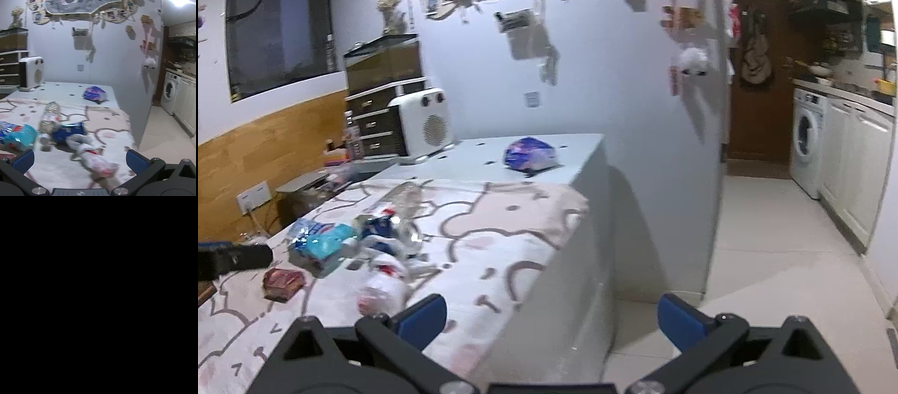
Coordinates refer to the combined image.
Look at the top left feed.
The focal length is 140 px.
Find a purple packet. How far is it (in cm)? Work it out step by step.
Position in the image: (94, 94)
Edge pixels: (84, 90), (107, 98)
Apparent span = √((107 - 84)² + (98 - 90)²) = 24 px
Real span ≈ 13.9 cm
Distance from the camera = focal length · real span / apparent span = 140 · 13.9 / 24 = 81.1 cm
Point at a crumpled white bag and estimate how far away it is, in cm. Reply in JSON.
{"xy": [95, 161], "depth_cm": 30.6}
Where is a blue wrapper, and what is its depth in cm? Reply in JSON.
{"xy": [68, 132], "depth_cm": 38.2}
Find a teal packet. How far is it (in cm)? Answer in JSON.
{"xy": [11, 133], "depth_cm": 37.1}
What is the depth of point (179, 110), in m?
2.12
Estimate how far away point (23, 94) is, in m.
0.85
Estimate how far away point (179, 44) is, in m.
2.16
